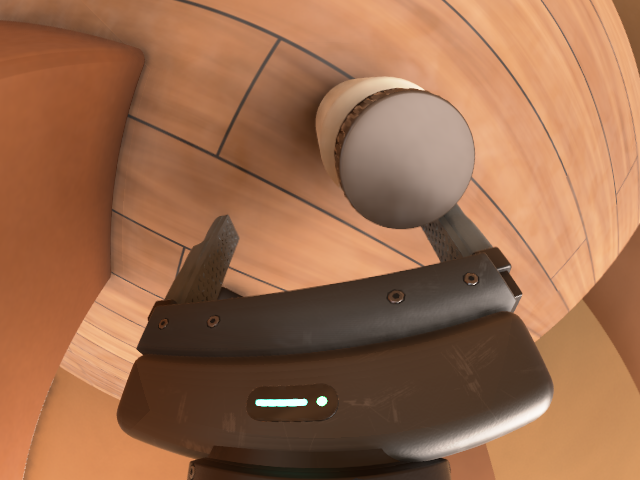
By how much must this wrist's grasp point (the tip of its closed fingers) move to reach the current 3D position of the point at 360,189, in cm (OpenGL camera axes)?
(1.5, -0.3, 7.0)

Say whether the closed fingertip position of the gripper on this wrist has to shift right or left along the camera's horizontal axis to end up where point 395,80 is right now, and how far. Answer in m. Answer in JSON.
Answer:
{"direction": "right", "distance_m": 0.031}

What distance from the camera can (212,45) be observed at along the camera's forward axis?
114mm

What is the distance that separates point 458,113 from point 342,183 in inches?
1.82

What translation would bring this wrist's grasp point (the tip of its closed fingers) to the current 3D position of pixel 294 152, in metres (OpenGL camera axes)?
(-0.015, 0.039, -0.009)

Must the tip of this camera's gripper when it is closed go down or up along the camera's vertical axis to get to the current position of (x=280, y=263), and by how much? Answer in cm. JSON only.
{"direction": "down", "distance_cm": 4.0}

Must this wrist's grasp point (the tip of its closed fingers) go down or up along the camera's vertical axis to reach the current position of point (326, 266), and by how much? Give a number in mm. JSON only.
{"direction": "down", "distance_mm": 42}

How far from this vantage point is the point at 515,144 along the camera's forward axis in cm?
15.6

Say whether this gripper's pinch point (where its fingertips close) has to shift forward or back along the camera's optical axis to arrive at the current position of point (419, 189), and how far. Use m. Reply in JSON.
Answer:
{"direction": "back", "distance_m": 0.069}

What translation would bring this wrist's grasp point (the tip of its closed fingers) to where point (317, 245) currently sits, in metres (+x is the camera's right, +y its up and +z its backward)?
(0.000, -0.024, -0.054)

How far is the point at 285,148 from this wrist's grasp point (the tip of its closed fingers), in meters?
0.047

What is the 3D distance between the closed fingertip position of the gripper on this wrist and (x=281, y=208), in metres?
0.043

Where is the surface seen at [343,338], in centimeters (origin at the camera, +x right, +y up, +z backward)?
(0.5, -2.2, -5.3)

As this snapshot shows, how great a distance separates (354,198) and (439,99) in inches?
1.72

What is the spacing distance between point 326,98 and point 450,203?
8.5 cm

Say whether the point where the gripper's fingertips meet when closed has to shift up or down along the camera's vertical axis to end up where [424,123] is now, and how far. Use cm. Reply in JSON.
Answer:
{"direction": "up", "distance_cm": 1.7}

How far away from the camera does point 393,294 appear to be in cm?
5.9

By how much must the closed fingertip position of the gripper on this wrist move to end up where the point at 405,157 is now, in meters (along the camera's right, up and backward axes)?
(0.029, 0.007, 0.076)

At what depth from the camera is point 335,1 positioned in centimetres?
10.3

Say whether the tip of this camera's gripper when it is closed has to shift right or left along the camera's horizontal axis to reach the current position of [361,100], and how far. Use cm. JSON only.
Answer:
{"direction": "right", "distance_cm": 1.7}
